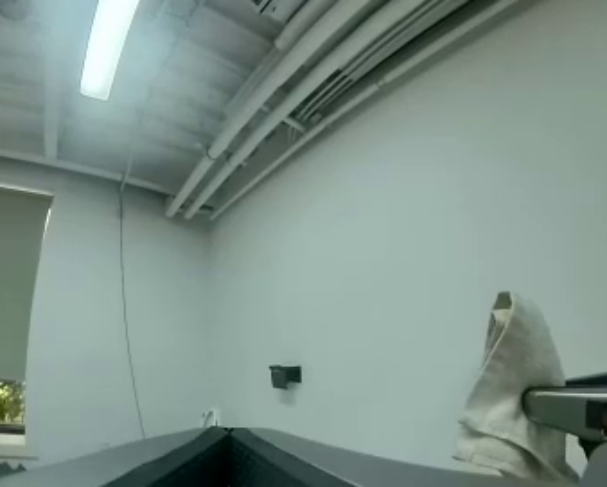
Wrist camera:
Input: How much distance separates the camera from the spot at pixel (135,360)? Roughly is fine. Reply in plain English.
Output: 1.8 meters or so.
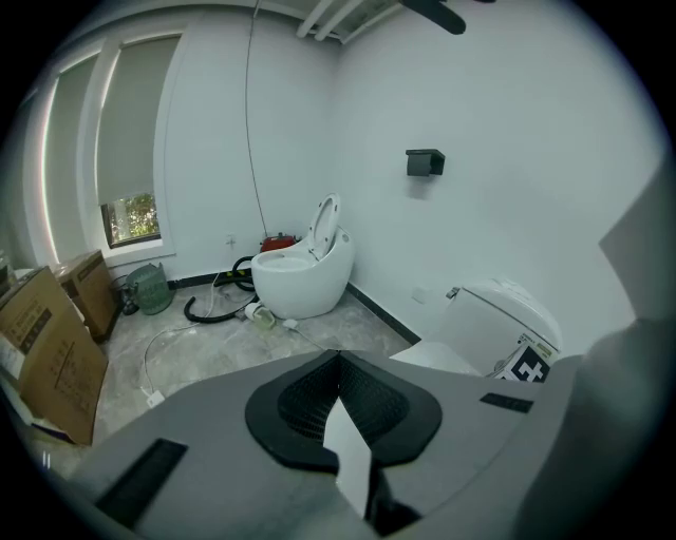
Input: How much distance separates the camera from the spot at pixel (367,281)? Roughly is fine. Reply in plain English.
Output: 1.3 meters or so.
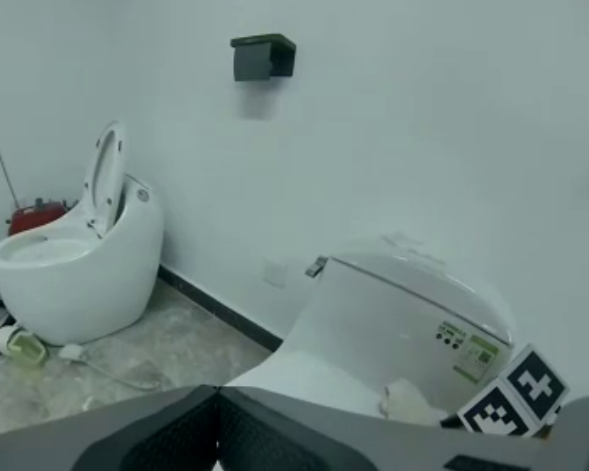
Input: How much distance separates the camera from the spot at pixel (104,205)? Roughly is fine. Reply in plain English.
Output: 0.7 meters or so.
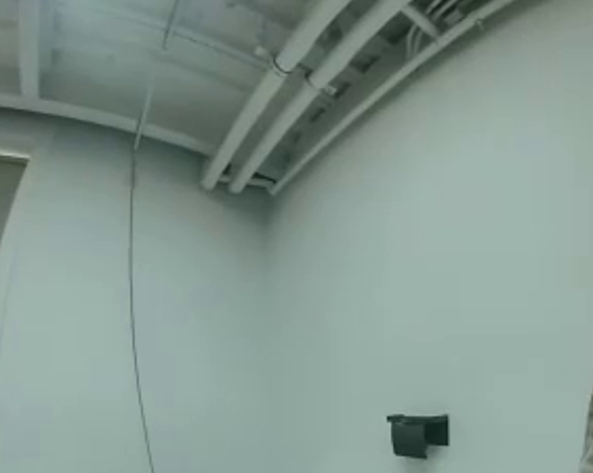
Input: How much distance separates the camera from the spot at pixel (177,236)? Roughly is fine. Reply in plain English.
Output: 2.0 meters or so.
